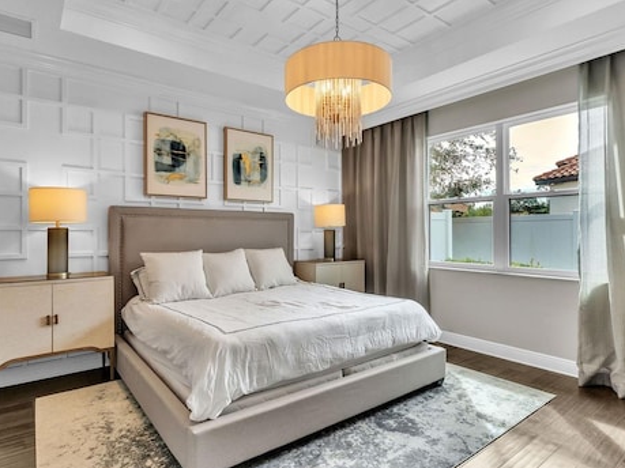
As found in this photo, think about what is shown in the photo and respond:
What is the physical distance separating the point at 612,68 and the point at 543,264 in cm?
160

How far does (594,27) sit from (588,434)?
2583 millimetres

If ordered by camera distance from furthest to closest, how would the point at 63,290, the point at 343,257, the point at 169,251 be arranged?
the point at 343,257, the point at 169,251, the point at 63,290

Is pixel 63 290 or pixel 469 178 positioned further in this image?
pixel 469 178

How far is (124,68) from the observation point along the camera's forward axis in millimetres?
3250

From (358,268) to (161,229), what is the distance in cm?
226

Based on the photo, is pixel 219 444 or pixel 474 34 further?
pixel 474 34

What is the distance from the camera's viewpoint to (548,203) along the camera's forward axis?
3462mm

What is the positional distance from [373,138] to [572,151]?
6.92ft

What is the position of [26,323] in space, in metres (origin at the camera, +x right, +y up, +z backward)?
(-1.96, -0.61, -2.61)

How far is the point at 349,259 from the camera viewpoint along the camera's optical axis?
505 cm

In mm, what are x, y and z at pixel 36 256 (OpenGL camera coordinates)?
(-2200, -178, -3030)

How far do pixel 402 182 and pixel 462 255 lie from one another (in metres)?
1.03

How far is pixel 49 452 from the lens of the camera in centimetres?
200

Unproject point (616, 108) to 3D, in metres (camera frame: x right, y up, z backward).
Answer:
(2.23, 0.93, -2.93)

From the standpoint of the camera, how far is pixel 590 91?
121 inches

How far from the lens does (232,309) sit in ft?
8.77

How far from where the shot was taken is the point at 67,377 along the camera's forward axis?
3.07 meters

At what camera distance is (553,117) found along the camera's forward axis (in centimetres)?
343

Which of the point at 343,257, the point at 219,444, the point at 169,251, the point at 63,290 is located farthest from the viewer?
the point at 343,257

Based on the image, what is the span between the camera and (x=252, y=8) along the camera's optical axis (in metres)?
2.90

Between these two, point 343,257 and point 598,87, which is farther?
point 343,257

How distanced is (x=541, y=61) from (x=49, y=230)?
13.1 feet
